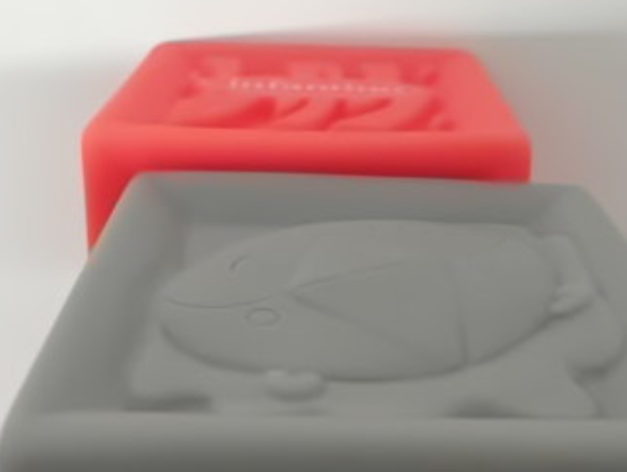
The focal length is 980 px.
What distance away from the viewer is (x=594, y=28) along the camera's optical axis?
0.162 meters

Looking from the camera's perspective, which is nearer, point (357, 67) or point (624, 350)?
point (624, 350)

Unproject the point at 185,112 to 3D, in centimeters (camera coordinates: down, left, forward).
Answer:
(-1.6, 1.7, 12.8)

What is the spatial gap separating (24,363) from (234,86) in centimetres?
7.7

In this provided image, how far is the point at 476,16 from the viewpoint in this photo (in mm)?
162

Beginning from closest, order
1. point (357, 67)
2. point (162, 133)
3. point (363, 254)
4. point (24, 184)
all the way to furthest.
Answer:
point (363, 254) < point (162, 133) < point (357, 67) < point (24, 184)

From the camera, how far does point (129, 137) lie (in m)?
0.119

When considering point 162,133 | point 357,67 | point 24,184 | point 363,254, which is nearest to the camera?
point 363,254

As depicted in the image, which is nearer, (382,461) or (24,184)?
(382,461)

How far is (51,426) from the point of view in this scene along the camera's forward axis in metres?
0.073

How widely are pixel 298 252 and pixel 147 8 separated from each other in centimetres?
8.1

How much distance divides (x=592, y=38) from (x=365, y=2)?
1.52 inches

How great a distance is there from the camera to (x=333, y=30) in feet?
0.535

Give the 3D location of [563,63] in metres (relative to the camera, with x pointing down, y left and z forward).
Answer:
(-0.029, -0.042, 0.164)

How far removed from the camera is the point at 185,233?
0.101 m

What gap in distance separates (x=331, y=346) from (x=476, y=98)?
0.064 meters

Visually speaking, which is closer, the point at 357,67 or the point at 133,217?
the point at 133,217

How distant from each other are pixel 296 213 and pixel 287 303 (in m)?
0.019

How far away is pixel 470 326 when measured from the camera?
3.47 inches

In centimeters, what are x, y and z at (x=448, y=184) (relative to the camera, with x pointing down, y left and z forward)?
(-0.6, -1.6, 11.6)

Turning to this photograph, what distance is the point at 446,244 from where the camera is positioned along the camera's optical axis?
10.2 cm

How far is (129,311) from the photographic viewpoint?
0.087m
